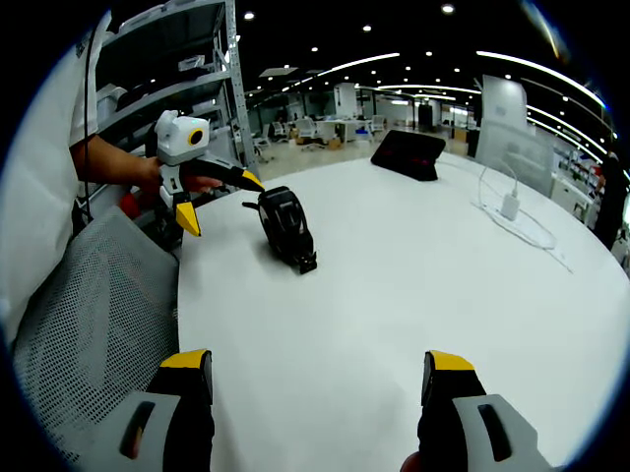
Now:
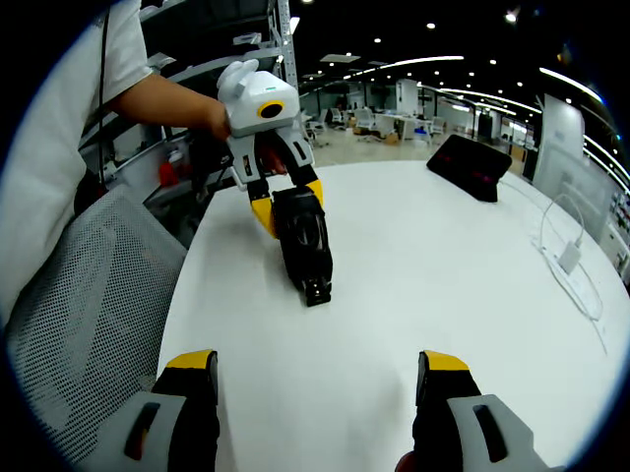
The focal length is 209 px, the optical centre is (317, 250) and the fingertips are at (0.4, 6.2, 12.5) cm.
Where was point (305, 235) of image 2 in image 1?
[292, 218]
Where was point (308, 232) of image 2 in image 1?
[293, 215]
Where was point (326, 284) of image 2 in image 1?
[311, 255]
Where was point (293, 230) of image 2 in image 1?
[282, 215]
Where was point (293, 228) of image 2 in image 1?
[282, 213]
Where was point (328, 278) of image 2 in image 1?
[311, 250]
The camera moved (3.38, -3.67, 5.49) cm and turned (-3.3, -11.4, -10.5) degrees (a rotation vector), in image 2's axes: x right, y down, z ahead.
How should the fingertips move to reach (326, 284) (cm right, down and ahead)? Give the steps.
Match in image 1: (311, 255)
Lens distortion: small
Without the rotation = (311, 255) rotated by (3.3, 11.4, 10.5) degrees = (353, 246)
Parallax in y = 246 − 284 = -38 px
Pixels from centre = 246 − 250 = -4 px
Depth = (focal length × move down − pixels from centre × move ahead) ÷ parallax = (209 × (-3.67) − (-4) × 5.49) ÷ (-38) = (-767.03 − (-21.96)) ÷ (-38) = -745.07 ÷ (-38) = 19.6 cm
Right of the camera = (x − centre x) × depth ÷ focal length = (326 − 317) × 19.6 ÷ 209 = 0.8 cm
Down from the camera = (y − centre y) × depth ÷ focal length = (284 − 250) × 19.6 ÷ 209 = 3.2 cm
Offset = (right, down, depth) − fingertips = (0.8, 3.2, 19.6) − (0.4, 6.2, 12.5) = (0.4, -3.0, 7.1) cm
Is that point where the fingertips would close? no
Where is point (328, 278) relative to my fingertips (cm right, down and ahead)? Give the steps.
Match in image 1: (311, 250)
Lens distortion: small
Without the rotation = (311, 250) rotated by (3.3, 11.4, 10.5) degrees = (354, 241)
Parallax in y = 241 − 278 = -37 px
Pixels from centre = 241 − 250 = -9 px
Depth = (focal length × move down − pixels from centre × move ahead) ÷ parallax = (209 × (-3.67) − (-9) × 5.49) ÷ (-37) = (-767.03 − (-49.41)) ÷ (-37) = -717.62 ÷ (-37) = 19.4 cm
Right of the camera = (x − centre x) × depth ÷ focal length = (328 − 317) × 19.4 ÷ 209 = 1.0 cm
Down from the camera = (y − centre y) × depth ÷ focal length = (278 − 250) × 19.4 ÷ 209 = 2.6 cm
Offset = (right, down, depth) − fingertips = (1.0, 2.6, 19.4) − (0.4, 6.2, 12.5) = (0.6, -3.6, 6.9) cm
Is that point where the fingertips would close? no
